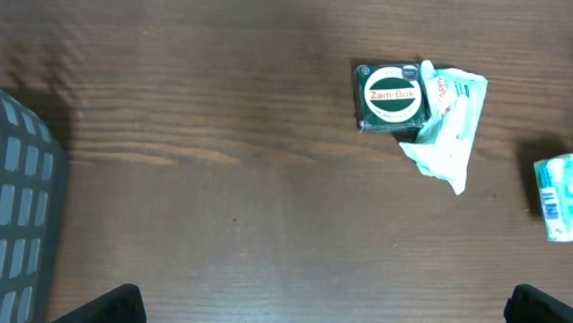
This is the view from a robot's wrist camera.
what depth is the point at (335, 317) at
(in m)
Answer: 0.342 m.
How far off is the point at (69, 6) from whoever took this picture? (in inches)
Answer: 15.8 in.
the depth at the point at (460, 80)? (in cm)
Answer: 35.0 cm.
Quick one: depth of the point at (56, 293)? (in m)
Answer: 0.347 m.
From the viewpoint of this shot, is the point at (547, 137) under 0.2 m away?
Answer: No.
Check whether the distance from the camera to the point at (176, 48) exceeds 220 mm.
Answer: Yes.
